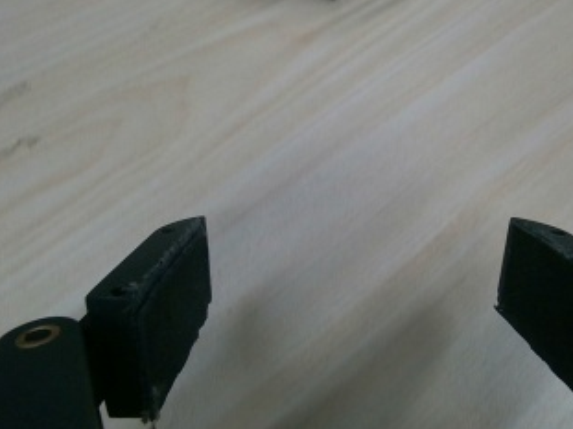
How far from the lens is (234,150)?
14.5cm

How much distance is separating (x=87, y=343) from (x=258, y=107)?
0.11 metres

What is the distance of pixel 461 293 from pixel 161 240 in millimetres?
88

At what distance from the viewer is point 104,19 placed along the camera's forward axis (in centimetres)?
17.7

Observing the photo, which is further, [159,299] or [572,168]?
[572,168]

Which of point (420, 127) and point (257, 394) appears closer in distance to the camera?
point (257, 394)

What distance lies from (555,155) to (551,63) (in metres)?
0.04

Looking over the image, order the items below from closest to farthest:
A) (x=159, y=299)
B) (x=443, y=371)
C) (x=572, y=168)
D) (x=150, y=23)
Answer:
(x=159, y=299) → (x=443, y=371) → (x=572, y=168) → (x=150, y=23)

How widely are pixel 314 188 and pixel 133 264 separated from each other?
0.240ft

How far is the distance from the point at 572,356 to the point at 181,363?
0.250 feet

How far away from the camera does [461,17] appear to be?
16.6 centimetres

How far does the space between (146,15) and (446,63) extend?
0.421 ft

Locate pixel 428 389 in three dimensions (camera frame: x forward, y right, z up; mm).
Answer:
(109, 40, -49)

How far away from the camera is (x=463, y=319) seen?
0.381ft

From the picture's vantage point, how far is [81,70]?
165mm

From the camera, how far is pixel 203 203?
0.14 meters

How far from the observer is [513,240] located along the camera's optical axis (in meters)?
0.09

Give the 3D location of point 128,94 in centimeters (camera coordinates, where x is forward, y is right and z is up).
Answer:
(15.9, -6.0, 4.6)

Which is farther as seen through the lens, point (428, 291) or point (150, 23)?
point (150, 23)

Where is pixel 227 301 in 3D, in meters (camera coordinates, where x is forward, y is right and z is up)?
(0.124, -0.018, -0.026)

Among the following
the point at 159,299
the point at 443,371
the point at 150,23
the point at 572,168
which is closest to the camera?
the point at 159,299

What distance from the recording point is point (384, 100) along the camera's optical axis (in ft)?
0.49

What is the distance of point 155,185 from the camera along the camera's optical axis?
0.14 meters
